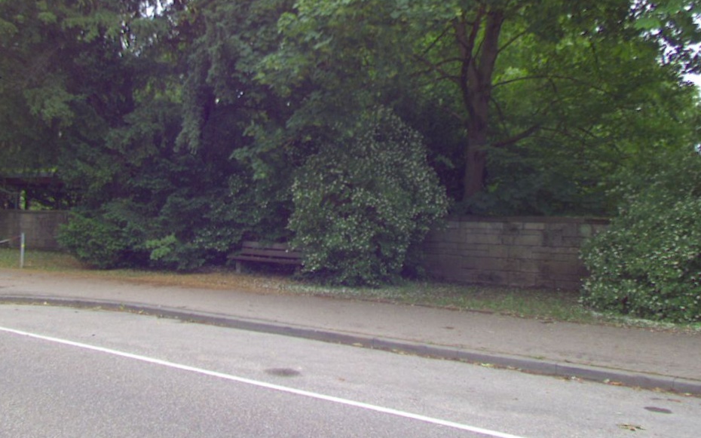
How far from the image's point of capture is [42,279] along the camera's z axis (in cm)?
1369

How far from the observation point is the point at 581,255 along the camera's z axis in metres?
14.1

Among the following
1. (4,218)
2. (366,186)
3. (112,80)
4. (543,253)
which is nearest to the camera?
(366,186)

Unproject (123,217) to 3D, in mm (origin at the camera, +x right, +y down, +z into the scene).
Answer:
(-4785, -13, 15462)

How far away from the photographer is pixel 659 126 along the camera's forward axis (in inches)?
665

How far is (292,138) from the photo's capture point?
13.5 m

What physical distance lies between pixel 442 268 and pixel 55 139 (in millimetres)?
10204

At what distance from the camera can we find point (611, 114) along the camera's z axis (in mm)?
17740

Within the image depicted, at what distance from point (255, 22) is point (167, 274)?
525 cm

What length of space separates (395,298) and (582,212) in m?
5.25

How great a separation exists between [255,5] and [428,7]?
485cm

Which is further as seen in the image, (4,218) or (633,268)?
(4,218)

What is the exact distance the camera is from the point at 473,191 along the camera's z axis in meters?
15.9

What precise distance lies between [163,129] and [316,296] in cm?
542

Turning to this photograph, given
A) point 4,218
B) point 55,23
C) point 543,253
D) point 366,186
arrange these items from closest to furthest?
point 366,186, point 543,253, point 55,23, point 4,218

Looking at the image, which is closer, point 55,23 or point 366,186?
point 366,186

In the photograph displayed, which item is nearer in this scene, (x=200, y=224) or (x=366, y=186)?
(x=366, y=186)

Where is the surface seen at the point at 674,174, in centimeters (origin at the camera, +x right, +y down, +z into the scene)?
(452, -64, 1165)

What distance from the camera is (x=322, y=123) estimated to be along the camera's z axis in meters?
13.0

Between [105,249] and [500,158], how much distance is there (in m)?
8.38

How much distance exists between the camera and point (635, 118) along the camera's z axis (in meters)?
17.1

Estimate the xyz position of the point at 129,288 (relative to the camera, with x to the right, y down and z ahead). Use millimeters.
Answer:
(-3827, 1194, 12718)

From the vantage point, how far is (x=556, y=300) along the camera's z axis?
39.9 ft
